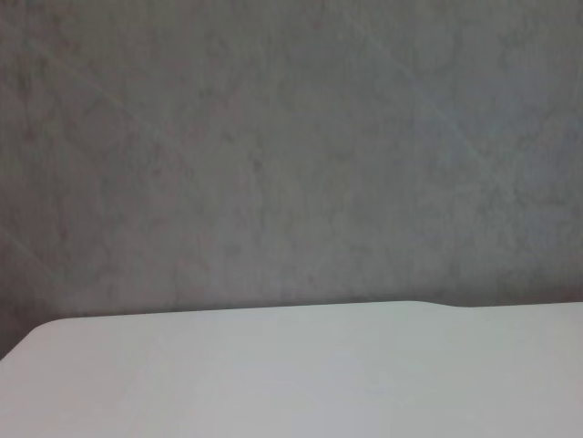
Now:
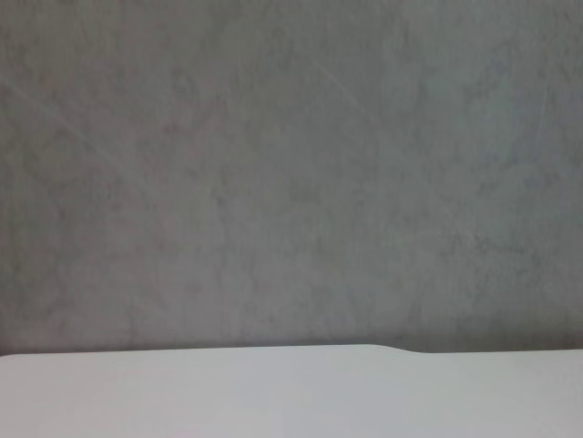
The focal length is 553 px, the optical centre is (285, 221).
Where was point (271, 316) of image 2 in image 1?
[309, 276]
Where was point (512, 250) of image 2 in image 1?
[551, 203]
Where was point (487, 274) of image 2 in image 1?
[526, 228]
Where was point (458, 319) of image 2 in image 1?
[497, 274]
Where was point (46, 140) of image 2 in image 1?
[85, 110]
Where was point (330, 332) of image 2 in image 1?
[368, 290]
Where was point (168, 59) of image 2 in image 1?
[201, 23]
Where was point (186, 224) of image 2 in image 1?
[224, 187]
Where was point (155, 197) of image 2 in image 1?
[193, 162]
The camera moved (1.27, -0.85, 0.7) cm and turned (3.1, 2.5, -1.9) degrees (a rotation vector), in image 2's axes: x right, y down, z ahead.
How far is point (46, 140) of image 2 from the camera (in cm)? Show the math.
Same point in image 1: (85, 110)
Lens distortion: small
Without the rotation = (85, 110) rotated by (-3.1, -2.5, 1.9) degrees = (63, 132)
Parallax in x = 63 − 46 = 17 px
Pixels from centre = 63 − 285 = -222 px
Depth = (focal length × move right − pixels from centre × move ahead) / parallax = (553 × 1.27 − (-222) × 0.7) / 17 = (702.31 − (-155.4)) / 17 = 857.71 / 17 = 50.5 cm
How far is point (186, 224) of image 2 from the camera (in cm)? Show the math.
Same point in image 1: (224, 187)
Lens distortion: small
Without the rotation = (224, 187) rotated by (-3.1, -2.5, 1.9) degrees = (200, 214)
Parallax in x = 200 − 186 = 14 px
Pixels from centre = 200 − 285 = -85 px
Depth = (focal length × move right − pixels from centre × move ahead) / parallax = (553 × 1.27 − (-85) × 0.7) / 14 = (702.31 − (-59.5)) / 14 = 761.81 / 14 = 54.4 cm
